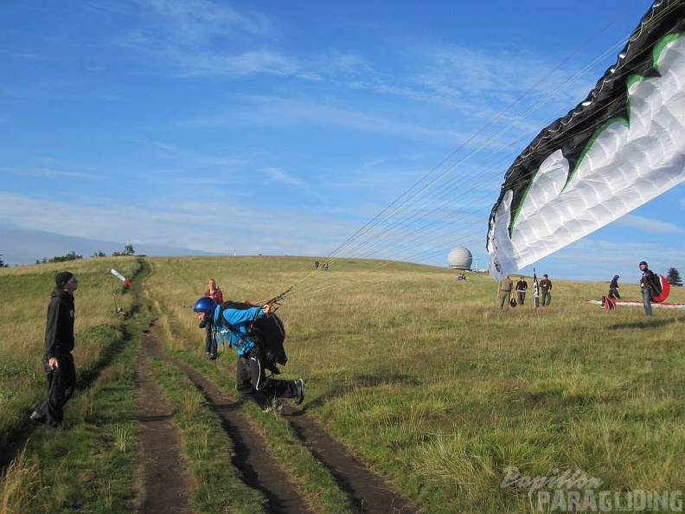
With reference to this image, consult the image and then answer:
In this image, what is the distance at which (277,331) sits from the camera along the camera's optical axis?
8477mm

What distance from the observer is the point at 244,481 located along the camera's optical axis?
18.2 ft

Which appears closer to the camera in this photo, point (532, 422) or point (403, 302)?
point (532, 422)

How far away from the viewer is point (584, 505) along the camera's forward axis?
4.30 m

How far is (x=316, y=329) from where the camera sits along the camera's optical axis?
17578 mm

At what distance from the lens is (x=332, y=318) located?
67.2ft

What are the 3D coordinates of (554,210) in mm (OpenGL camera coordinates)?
(3453, 752, -9266)

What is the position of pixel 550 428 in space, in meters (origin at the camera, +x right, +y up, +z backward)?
(2.22, -1.83, -6.08)

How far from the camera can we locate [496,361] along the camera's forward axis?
10.7 m

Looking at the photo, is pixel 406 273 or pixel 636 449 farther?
pixel 406 273

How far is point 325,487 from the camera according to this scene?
209 inches

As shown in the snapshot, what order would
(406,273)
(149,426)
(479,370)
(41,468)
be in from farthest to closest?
(406,273) → (479,370) → (149,426) → (41,468)

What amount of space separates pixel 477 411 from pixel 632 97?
454cm

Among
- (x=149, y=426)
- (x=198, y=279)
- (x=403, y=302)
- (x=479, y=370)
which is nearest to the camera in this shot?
(x=149, y=426)

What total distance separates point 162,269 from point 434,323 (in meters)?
53.3

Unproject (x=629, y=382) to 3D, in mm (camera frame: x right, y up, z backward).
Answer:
(4120, -1808, -8188)

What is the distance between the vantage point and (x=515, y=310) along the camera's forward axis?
817 inches

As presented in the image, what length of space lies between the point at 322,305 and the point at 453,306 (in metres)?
6.29

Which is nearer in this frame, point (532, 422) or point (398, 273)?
point (532, 422)

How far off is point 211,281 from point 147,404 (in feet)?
20.1

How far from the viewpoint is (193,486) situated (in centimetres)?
539

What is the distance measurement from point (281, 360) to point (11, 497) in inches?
166

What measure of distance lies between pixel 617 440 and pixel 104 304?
29743mm
